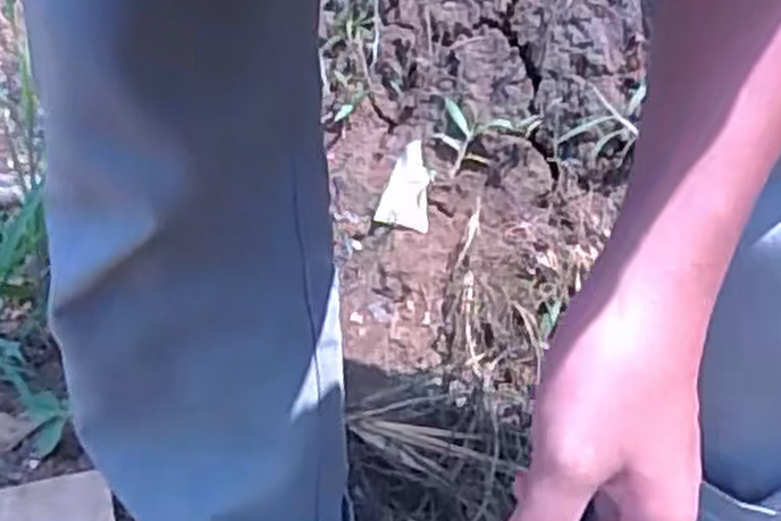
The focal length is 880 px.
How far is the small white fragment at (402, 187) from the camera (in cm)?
102.5
